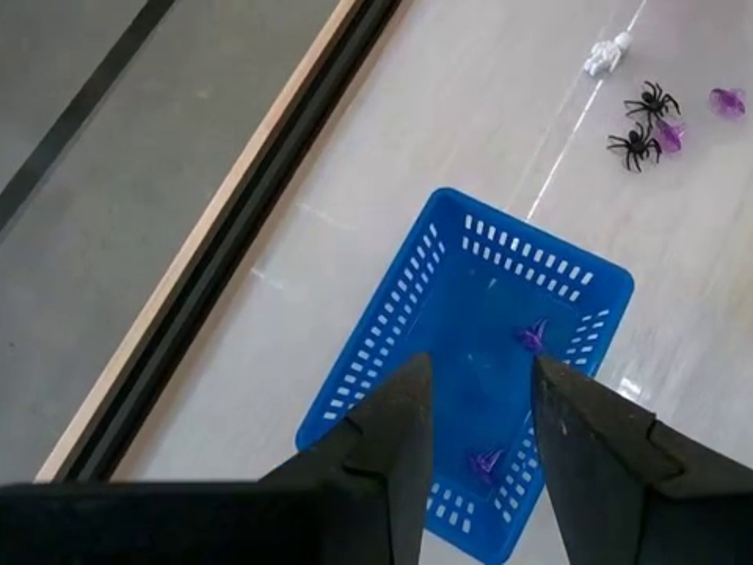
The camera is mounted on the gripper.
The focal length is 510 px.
To set a sponge in the opposite half of the image from the small purple trinket seen at (727, 104), should the robot put it in the right or left half?
[a] right [b] left
Answer:
[b]
Using clock directions with 12 straight ahead, is the black spider seen at (640, 142) nearer 9 o'clock or 3 o'clock for someone in front of the camera facing it?
[a] 3 o'clock [b] 9 o'clock
Answer:
[b]
Which gripper side, left or right, should face away from the small purple trinket seen at (727, 104) for a sideways push, as the camera sees it?
[a] right [b] left
Answer:
[b]
